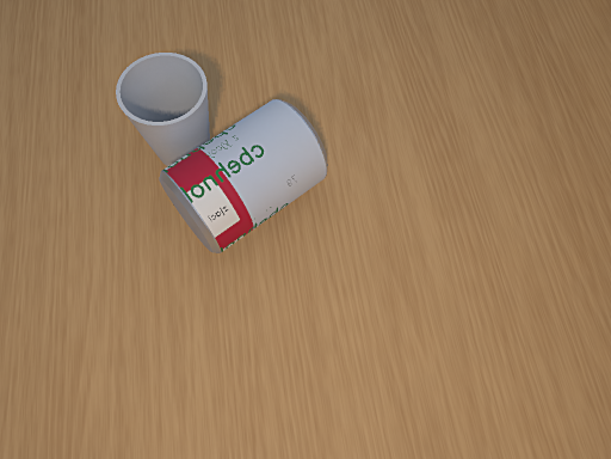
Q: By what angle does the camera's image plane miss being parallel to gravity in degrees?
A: 67
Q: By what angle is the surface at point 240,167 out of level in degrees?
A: 16
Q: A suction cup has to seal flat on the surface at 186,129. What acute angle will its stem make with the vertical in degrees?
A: 83
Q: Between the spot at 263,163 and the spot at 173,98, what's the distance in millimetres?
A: 116
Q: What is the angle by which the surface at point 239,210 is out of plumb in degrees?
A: 35
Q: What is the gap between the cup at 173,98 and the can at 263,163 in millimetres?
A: 9
